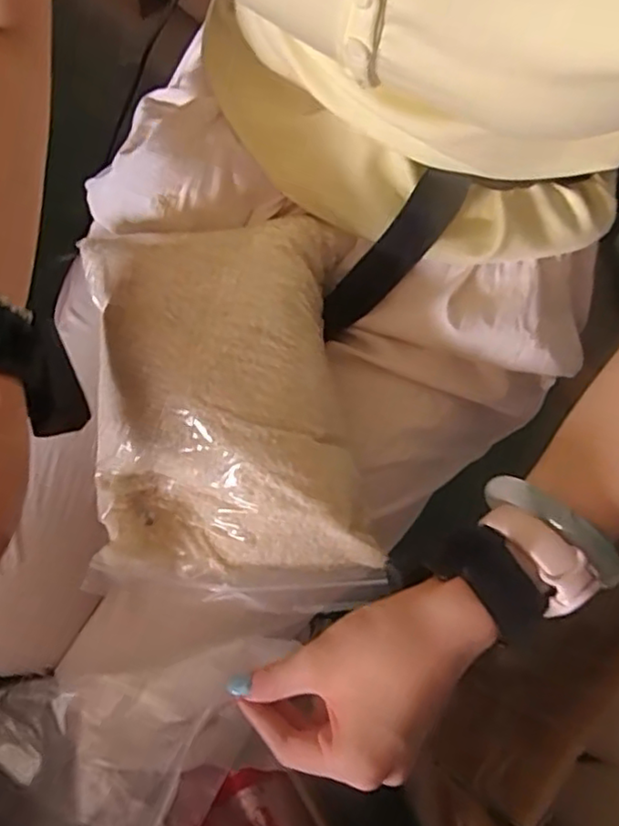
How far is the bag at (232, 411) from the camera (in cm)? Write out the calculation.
Edges: (288, 214), (288, 606)
Actual size ≈ 25.6 cm
Size in pixels = 606 - 214 = 392 px
Focal length ≈ 640 px
Distance = focal length * actual size / size in pixels = 640 * 25.6 / 392 = 41.8 cm
